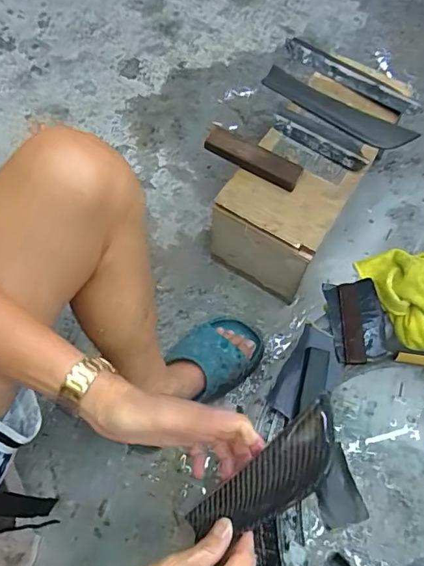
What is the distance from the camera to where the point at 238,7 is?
1.21 meters

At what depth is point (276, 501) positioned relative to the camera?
354 mm

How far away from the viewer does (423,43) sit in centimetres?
112.8

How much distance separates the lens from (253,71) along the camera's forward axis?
1.08 m

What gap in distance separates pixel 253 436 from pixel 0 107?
0.97 m

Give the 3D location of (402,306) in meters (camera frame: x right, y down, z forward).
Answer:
(0.232, 0.028, 0.546)

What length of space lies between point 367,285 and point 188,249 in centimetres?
39.5

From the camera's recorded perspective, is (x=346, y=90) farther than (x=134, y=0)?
No

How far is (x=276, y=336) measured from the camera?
0.80 metres

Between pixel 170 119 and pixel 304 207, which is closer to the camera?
pixel 304 207

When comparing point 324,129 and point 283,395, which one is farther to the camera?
point 324,129

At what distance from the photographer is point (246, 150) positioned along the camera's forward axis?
28.33 inches

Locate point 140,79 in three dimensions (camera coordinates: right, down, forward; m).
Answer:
(-0.164, -0.476, 1.077)

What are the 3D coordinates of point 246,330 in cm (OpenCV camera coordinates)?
(5.9, 8.1, 78.2)

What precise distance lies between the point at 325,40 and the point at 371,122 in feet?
1.66

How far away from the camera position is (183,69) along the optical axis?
1.09m

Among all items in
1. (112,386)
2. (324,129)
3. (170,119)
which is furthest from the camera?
(170,119)

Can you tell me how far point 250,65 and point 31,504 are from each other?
100.2 cm

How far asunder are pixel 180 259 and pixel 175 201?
0.442ft

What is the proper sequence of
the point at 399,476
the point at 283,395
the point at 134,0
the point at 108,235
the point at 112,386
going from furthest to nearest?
1. the point at 134,0
2. the point at 399,476
3. the point at 283,395
4. the point at 108,235
5. the point at 112,386

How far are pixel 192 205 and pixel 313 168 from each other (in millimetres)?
282

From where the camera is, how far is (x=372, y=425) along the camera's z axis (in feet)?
2.40

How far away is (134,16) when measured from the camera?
3.846 ft
